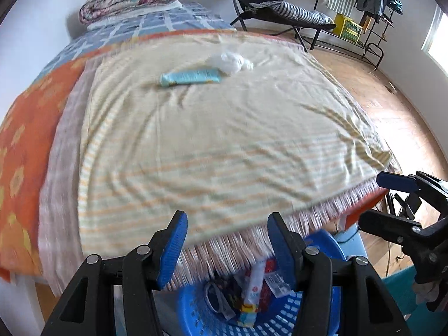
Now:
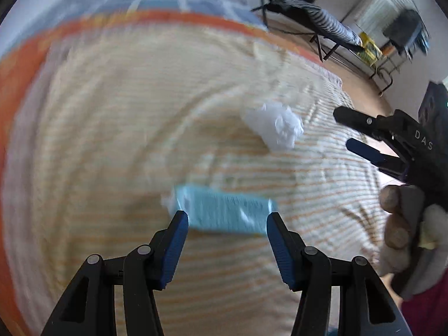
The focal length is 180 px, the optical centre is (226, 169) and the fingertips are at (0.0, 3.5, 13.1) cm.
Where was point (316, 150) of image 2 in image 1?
[267, 75]
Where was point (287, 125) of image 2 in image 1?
[229, 56]
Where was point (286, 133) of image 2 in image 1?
[230, 60]
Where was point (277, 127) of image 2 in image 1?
[223, 58]
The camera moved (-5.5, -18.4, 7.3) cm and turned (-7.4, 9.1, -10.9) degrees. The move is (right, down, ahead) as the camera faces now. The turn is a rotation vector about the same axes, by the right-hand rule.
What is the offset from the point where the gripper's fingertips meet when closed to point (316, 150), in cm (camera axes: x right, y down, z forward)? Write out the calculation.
In image 1: (267, 75)
Lens distortion: too large to triangulate
Estimated depth ≈ 22.8 cm
Right of the camera ≈ 12.5 cm
Down from the camera ≈ -2.7 cm
Offset = (right, down, depth) − fingertips = (12.5, -2.7, 22.8) − (0.0, 3.5, 13.1) = (12.5, -6.2, 9.7) cm
Between the fingers? no
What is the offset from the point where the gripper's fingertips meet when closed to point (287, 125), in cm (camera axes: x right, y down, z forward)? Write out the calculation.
In image 1: (229, 56)
Lens distortion: too large to triangulate
Estimated depth ≈ 17.1 cm
Right of the camera ≈ 6.2 cm
Down from the camera ≈ -4.5 cm
Offset = (right, down, depth) − fingertips = (6.2, -4.5, 17.1) − (0.0, 3.5, 13.1) = (6.2, -8.0, 4.0) cm
Between the fingers? no
